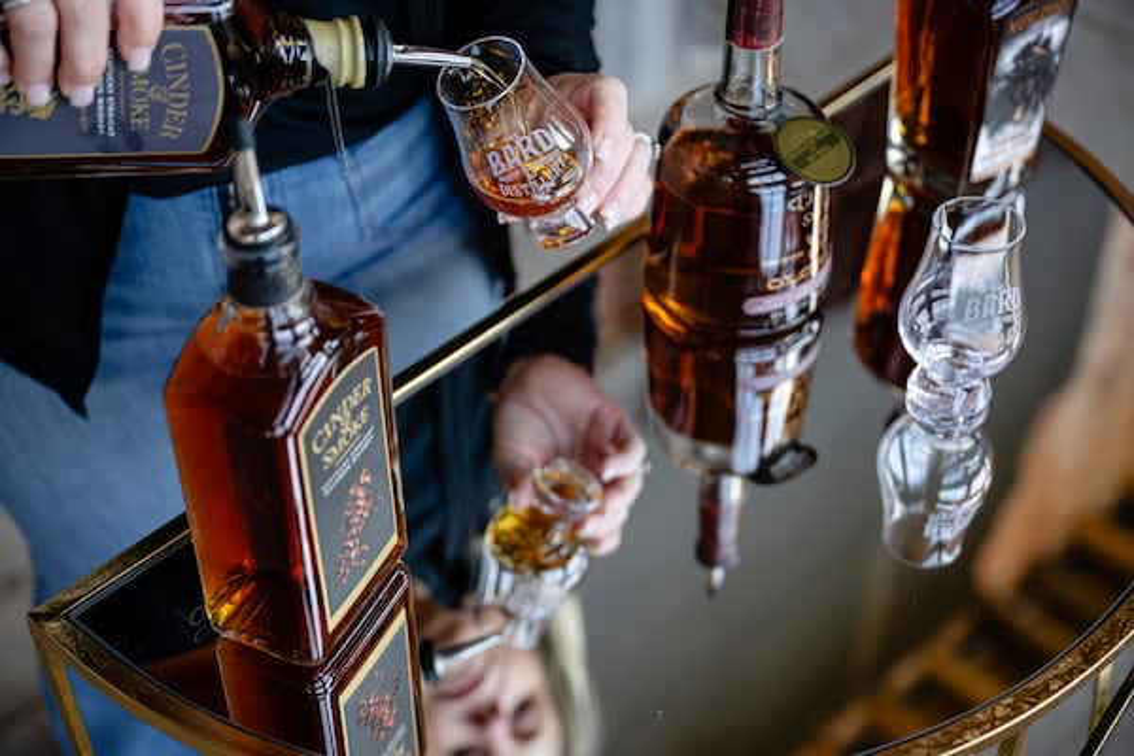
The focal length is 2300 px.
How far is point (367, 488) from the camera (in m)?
1.169
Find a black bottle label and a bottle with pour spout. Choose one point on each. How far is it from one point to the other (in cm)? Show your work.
Black bottle label: at (348, 488), depth ≈ 114.9 cm
Bottle with pour spout: at (284, 441), depth ≈ 108.8 cm
Gap in the image plane ≈ 3.5 cm
Depth gap = 114.9 - 108.8 = 6.1 cm
Distance = sqrt(gap in the image plane^2 + depth gap^2) = sqrt(3.5^2 + 6.1^2) = 7.0 cm
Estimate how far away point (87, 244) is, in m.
1.475
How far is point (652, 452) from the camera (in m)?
1.380
